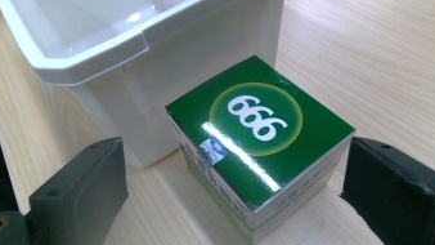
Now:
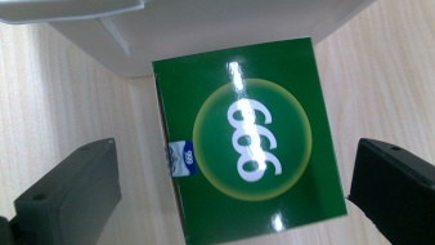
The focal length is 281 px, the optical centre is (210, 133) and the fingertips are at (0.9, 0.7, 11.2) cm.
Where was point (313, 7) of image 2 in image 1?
[247, 36]
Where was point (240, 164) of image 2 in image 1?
[256, 133]
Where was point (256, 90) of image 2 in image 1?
[242, 90]
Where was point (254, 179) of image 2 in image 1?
[271, 137]
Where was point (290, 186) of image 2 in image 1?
[298, 133]
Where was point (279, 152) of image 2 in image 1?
[278, 114]
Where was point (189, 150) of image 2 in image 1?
[215, 141]
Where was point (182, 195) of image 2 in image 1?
[225, 172]
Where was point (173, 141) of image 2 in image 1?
[201, 142]
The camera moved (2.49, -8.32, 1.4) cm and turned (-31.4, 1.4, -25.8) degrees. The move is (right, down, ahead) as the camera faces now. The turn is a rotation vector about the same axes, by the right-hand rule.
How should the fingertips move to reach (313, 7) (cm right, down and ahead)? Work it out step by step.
In image 1: (247, 36)
Lens distortion: small
Corrected for the turn = (247, 36) rotated by (31.4, -1.4, 25.8) degrees = (354, -154)
Parallax in y = -154 - 7 = -161 px
Pixels from centre = -154 - 133 = -287 px
Depth = (focal length * move down - pixels from centre * move ahead) / parallax = (281 * (-8.32) - (-287) * 1.4) / (-161) = (-2337.92 - (-401.8)) / (-161) = -1936.12 / (-161) = 12.0 cm
Right of the camera = (x - centre x) * depth / focal length = (313 - 210) * 12.0 / 281 = 4.4 cm
Down from the camera = (y - centre y) * depth / focal length = (7 - 133) * 12.0 / 281 = -5.4 cm
Offset = (right, down, depth) - fingertips = (4.4, -5.4, 12.0) - (0.9, 0.7, 11.2) = (3.5, -6.1, 0.8) cm
Would the fingertips close on that exact spot? no
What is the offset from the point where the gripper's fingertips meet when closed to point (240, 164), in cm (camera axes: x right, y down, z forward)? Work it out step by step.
In image 1: (256, 133)
Lens distortion: small
Corrected for the turn = (256, 133) rotated by (31.4, -1.4, 25.8) degrees = (288, -8)
Parallax in y = -8 - 164 = -172 px
Pixels from centre = -8 - 133 = -141 px
Depth = (focal length * move down - pixels from centre * move ahead) / parallax = (281 * (-8.32) - (-141) * 1.4) / (-172) = (-2337.92 - (-197.4)) / (-172) = -2140.52 / (-172) = 12.4 cm
Right of the camera = (x - centre x) * depth / focal length = (240 - 210) * 12.4 / 281 = 1.3 cm
Down from the camera = (y - centre y) * depth / focal length = (164 - 133) * 12.4 / 281 = 1.4 cm
Offset = (right, down, depth) - fingertips = (1.3, 1.4, 12.4) - (0.9, 0.7, 11.2) = (0.4, 0.7, 1.2) cm
Would the fingertips close on that exact spot? maybe
